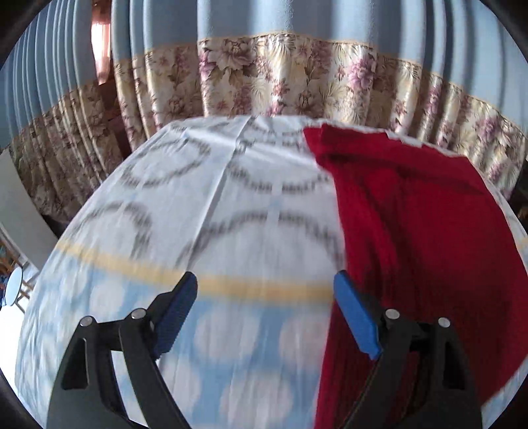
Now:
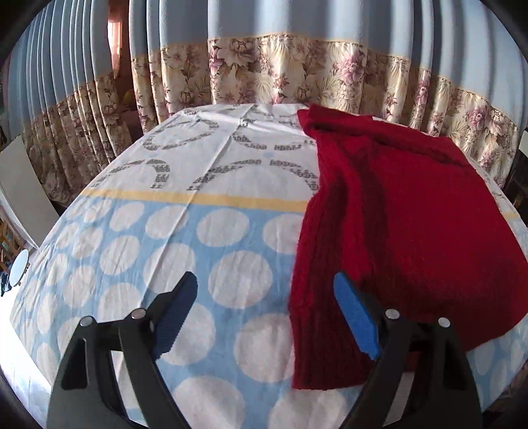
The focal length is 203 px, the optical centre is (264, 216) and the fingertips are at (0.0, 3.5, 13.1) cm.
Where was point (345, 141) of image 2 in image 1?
[366, 177]
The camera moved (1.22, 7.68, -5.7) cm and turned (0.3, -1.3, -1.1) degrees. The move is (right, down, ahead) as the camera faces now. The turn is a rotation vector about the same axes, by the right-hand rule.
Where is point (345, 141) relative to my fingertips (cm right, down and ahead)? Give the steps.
Match in image 1: (366, 177)
Lens distortion: too large to triangulate
Depth: about 28.2 cm
Right of the camera: about 12.5 cm
Down from the camera: about -11.8 cm
Offset = (right, down, depth) - fingertips = (12.5, -11.8, 28.2) - (0.0, 3.5, 13.1) = (12.5, -15.3, 15.1) cm
Between the fingers? no
